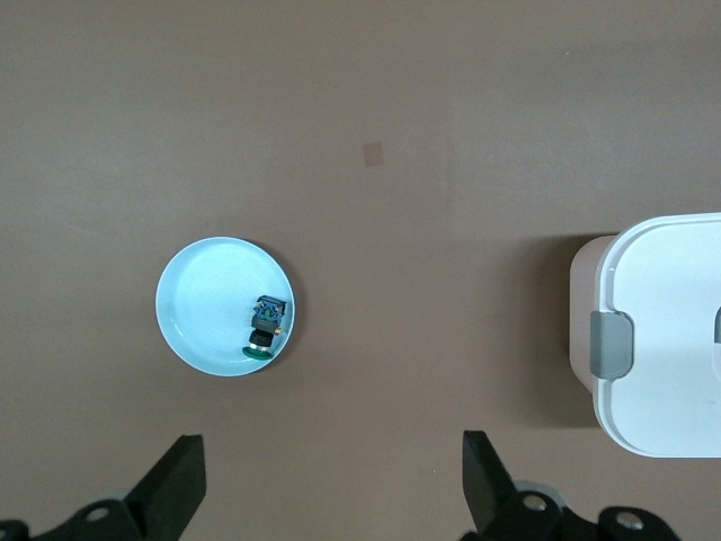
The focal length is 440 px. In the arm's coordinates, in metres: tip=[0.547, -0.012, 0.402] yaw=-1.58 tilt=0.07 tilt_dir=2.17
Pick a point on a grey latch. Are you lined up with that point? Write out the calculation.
Grey latch: at (612, 327)
Going straight down, the gripper lands at: (375, 282)
Error right in the picture ~ 0.230 m
Error up in the picture ~ -0.022 m
Picture right, in the arm's axes = (cos(yaw), sin(yaw)) = (cos(-1.58), sin(-1.58)) = (-0.009, -1.000)
Picture up, in the arm's axes = (-sin(yaw), cos(yaw)) = (1.000, -0.009)
Move = error right * picture right + error up * picture up = 0.230 * (-0.009, -1.000) + (-0.022) * (1.000, -0.009) = (-0.024, -0.230) m
Target = tip + move = (0.547, -0.012) + (-0.024, -0.230) = (0.523, -0.242) m
Length of the move = sqrt((-0.024)**2 + (-0.230)**2) = 0.231 m
Lined up (within 0.02 m)? 0.231 >= 0.02, so no
